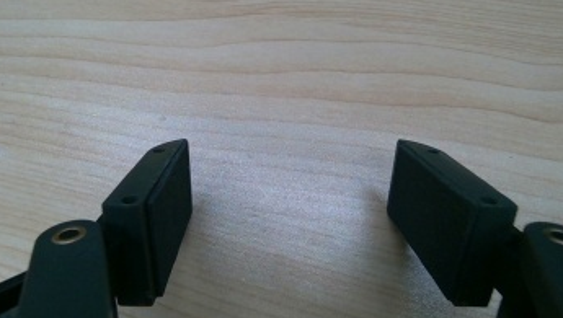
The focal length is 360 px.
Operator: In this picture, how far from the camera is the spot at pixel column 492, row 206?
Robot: 67 millimeters
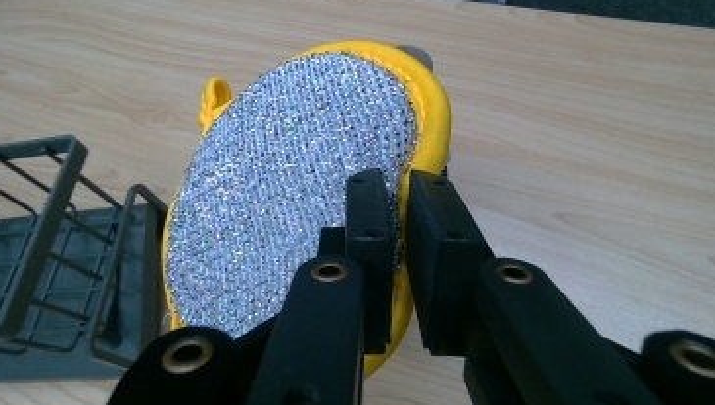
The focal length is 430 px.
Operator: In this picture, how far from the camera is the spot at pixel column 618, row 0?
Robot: 1095 millimeters
